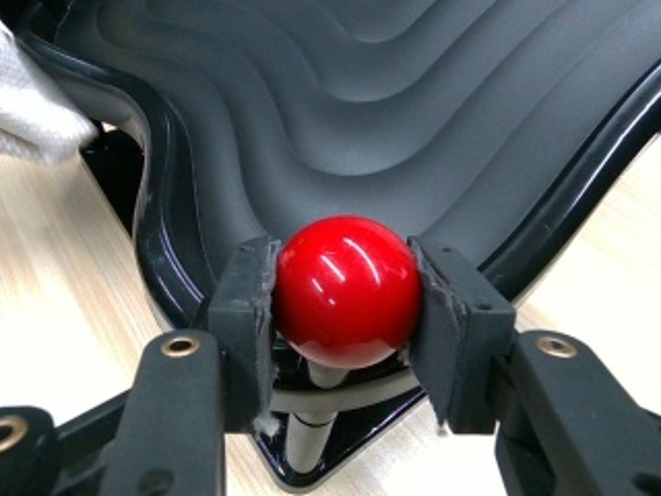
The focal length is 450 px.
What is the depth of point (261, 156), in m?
0.170
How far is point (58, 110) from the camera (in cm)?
19.7
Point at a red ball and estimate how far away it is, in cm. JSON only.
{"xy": [348, 280], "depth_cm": 8.8}
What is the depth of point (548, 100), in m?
0.142
